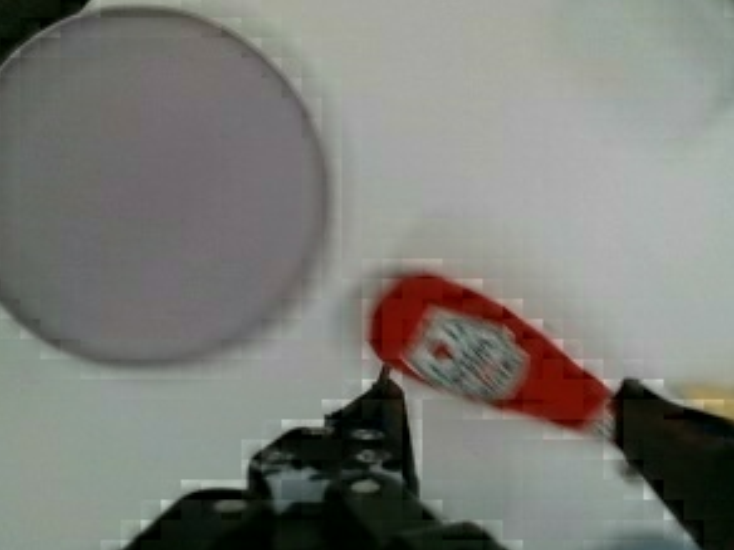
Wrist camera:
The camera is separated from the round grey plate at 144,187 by 50 centimetres.
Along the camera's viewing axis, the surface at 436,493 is 54 centimetres out.
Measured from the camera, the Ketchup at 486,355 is 51 centimetres away.
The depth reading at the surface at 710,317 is 55 centimetres.
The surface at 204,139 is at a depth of 50 centimetres.
